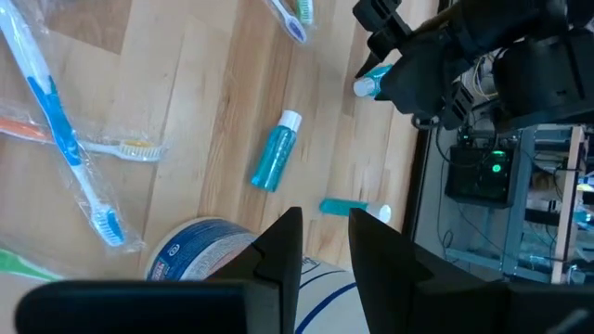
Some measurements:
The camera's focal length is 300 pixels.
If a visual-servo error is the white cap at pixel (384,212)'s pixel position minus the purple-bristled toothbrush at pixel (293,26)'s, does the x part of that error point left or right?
Right.
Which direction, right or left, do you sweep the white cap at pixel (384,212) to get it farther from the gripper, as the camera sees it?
Right.
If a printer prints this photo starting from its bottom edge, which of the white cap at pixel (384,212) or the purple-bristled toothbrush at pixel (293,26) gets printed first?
The white cap.
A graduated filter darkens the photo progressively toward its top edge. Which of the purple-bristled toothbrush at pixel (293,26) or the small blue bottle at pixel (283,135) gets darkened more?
The purple-bristled toothbrush.
